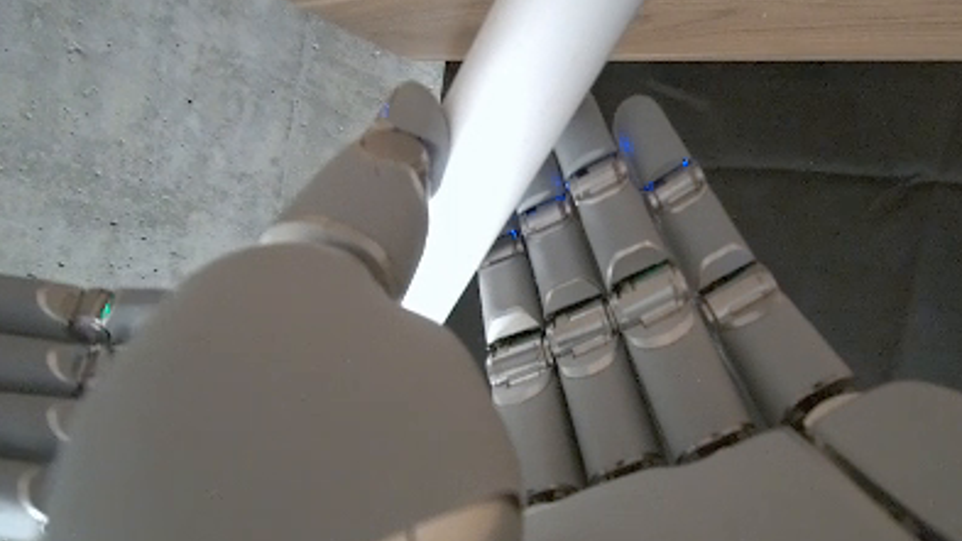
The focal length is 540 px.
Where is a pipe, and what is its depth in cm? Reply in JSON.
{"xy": [527, 52], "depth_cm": 10.5}
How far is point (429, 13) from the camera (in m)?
0.610
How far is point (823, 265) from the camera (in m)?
0.456
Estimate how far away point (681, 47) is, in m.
0.506
